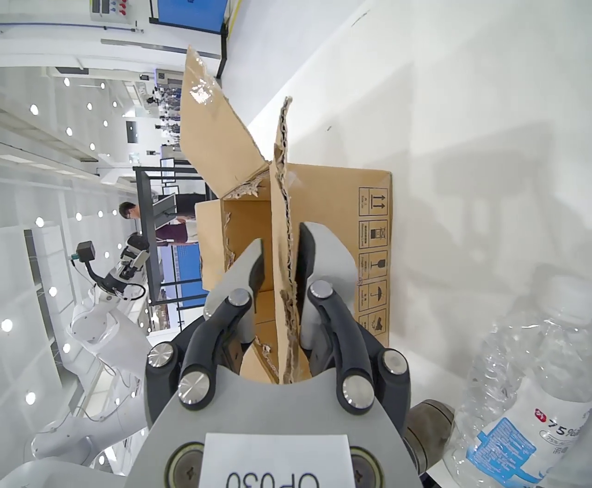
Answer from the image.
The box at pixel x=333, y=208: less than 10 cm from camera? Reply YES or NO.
NO
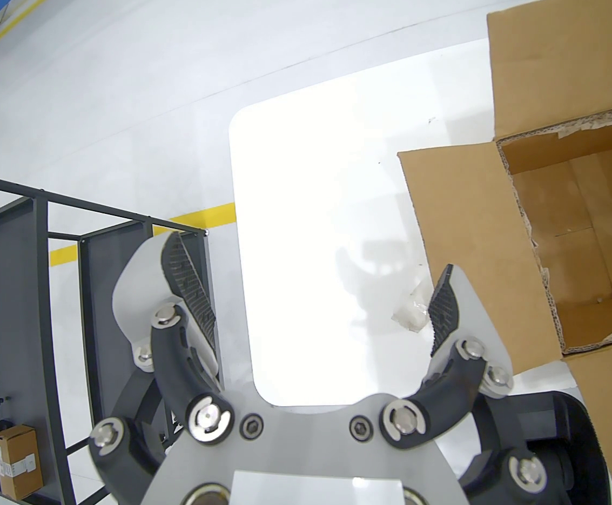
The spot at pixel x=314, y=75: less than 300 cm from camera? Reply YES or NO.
YES
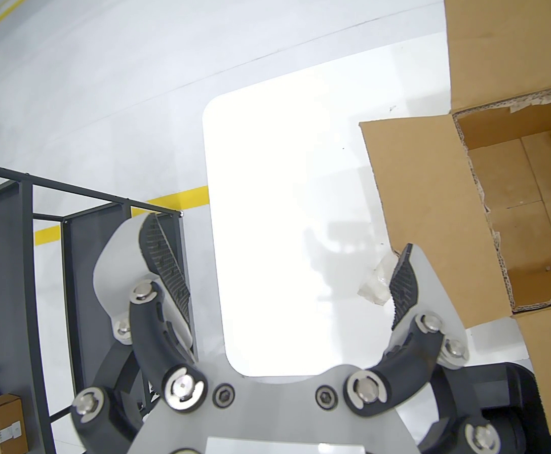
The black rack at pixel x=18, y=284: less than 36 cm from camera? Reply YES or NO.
NO
